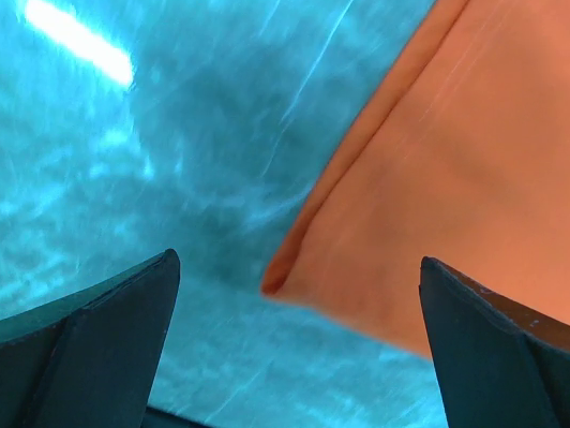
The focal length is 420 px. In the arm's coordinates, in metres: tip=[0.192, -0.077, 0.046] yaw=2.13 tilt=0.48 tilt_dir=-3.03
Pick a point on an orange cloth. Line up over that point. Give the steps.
Orange cloth: pixel (500, 157)
Going straight down, the gripper lands at: (282, 214)
Gap right in the image ≈ 0.101 m
Gap up in the image ≈ 0.022 m
Image right, in the arm's axes = (cos(yaw), sin(yaw)) = (cos(2.13), sin(2.13)) = (-0.531, 0.848)
Image up, in the arm's axes = (-sin(yaw), cos(yaw)) = (-0.848, -0.531)
Move = gap right * image right + gap up * image up = 0.101 * (-0.531, 0.848) + 0.022 * (-0.848, -0.531) = (-0.072, 0.074) m
Target = tip + move = (0.192, -0.077) + (-0.072, 0.074) = (0.120, -0.003) m
Distance to move = sqrt((-0.072)^2 + 0.074^2) = 0.103 m
Lined up already (within 0.02 m)? 0.103 >= 0.02, so no
